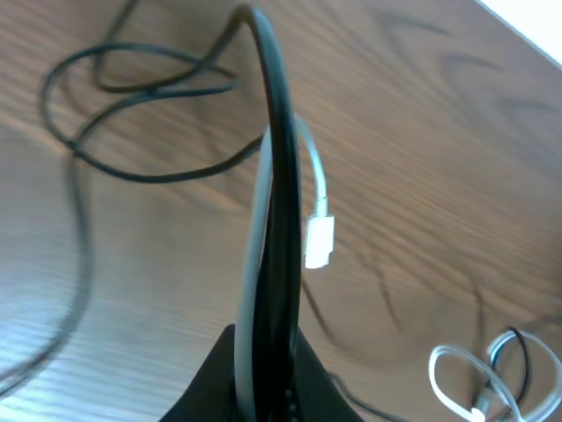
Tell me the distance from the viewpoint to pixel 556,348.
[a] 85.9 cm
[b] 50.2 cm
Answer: b
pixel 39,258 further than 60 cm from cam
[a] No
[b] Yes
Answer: a
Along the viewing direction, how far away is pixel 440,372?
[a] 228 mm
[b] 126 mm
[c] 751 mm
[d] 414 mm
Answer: d
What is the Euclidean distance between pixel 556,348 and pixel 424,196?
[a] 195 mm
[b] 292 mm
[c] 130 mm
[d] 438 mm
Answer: b
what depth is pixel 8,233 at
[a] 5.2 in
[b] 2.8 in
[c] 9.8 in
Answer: c
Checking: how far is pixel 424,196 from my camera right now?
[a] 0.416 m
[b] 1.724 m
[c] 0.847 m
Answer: a
